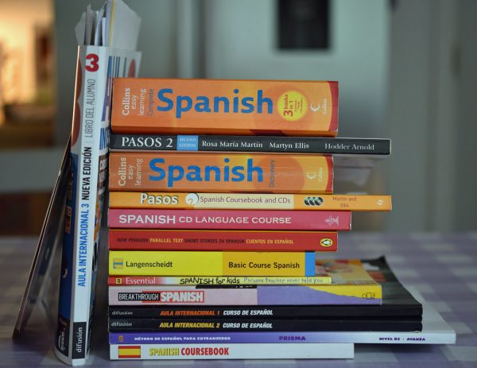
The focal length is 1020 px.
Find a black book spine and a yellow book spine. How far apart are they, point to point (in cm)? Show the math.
Black book spine: pixel (261, 325), depth ≈ 88.6 cm
Yellow book spine: pixel (246, 201), depth ≈ 88.2 cm
Gap in the image plane ≈ 10.9 cm
Depth gap = 88.6 − 88.2 = 0.4 cm
Total distance = √(gap in the image plane² + depth gap²) = √(10.9² + 0.4²) = 10.9 cm
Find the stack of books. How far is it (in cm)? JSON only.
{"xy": [237, 223], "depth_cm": 88.5}
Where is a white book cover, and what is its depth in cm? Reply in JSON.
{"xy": [234, 350], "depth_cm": 88.2}
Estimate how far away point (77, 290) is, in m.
0.852
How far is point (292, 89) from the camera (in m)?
0.877
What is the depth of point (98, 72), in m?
0.840
